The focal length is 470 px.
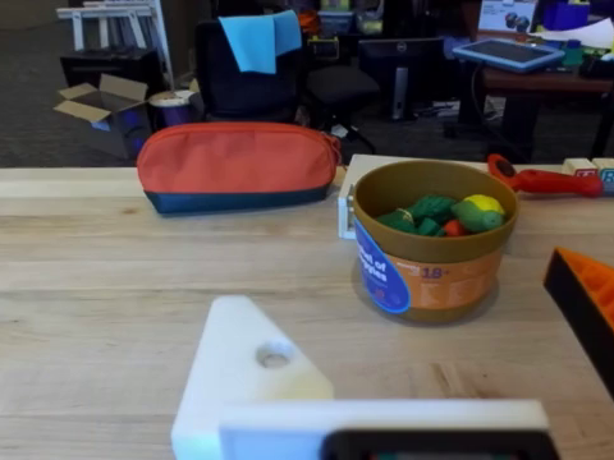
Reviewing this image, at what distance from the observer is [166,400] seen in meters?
0.354

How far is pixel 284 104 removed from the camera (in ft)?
7.131

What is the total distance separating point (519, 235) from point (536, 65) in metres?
1.147

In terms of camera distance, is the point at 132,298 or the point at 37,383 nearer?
the point at 37,383

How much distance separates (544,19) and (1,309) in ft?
6.807

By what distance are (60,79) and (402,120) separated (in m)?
3.421

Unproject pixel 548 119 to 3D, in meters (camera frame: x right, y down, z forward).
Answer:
(1.569, -0.720, 2.954)

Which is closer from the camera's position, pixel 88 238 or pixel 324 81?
pixel 88 238

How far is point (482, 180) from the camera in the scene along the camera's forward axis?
1.405 feet

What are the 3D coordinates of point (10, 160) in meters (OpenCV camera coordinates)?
(-1.880, -0.443, 3.080)

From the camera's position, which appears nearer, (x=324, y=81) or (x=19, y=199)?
(x=19, y=199)

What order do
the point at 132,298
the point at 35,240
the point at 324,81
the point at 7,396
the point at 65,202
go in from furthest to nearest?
the point at 324,81, the point at 65,202, the point at 35,240, the point at 132,298, the point at 7,396

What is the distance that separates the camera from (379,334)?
398 millimetres

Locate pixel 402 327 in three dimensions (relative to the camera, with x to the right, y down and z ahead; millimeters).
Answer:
(84, 86, 403)

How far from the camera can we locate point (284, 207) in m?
0.589

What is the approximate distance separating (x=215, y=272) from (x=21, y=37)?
285.38 inches

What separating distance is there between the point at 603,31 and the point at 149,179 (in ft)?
5.534

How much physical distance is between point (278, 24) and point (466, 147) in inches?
56.35

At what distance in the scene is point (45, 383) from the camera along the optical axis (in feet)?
1.222

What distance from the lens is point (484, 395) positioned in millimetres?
341

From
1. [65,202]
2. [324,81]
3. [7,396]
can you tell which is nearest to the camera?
[7,396]

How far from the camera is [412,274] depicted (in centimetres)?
36.5

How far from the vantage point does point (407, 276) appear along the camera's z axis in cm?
37.0
